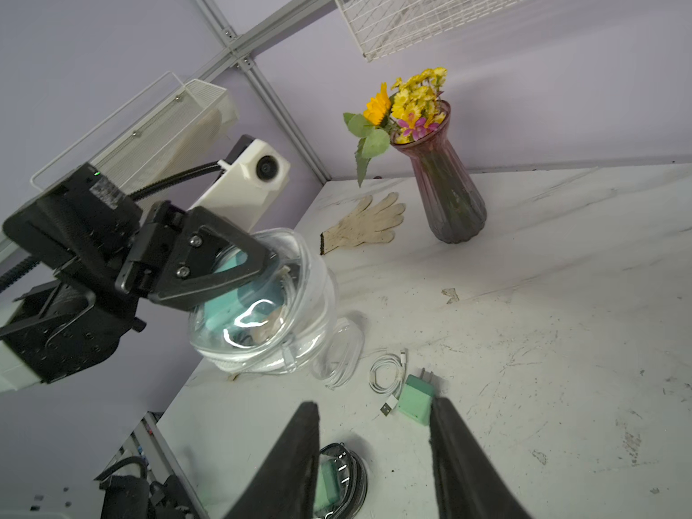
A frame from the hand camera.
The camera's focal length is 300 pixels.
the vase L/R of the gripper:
right
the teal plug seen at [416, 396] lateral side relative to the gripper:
right
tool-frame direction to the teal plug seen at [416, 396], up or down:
down
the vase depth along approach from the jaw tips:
41.5 cm
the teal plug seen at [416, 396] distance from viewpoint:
39.3 cm
